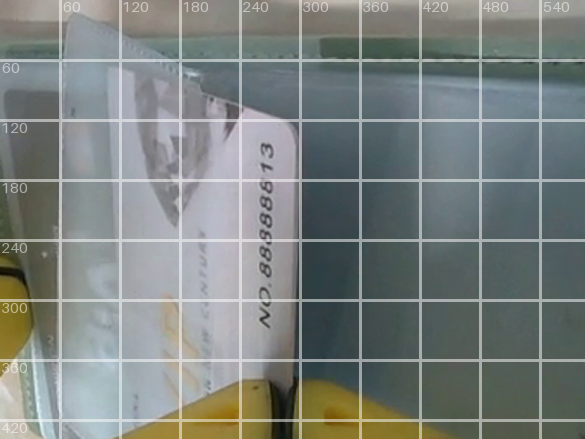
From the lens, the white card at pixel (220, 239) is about 9.9 cm away.
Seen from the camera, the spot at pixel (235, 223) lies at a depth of 9.5 cm.
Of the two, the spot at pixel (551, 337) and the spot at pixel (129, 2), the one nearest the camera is the spot at pixel (551, 337).
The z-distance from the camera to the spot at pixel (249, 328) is 9.8 cm.
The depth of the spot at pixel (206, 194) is 9.9 cm.
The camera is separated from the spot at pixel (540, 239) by 8.5 cm.
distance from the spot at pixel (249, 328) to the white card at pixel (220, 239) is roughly 1.3 cm
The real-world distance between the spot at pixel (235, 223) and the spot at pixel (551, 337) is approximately 4.3 cm.
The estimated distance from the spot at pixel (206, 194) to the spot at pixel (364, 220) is 2.3 cm.
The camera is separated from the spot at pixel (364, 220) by 10.0 cm.
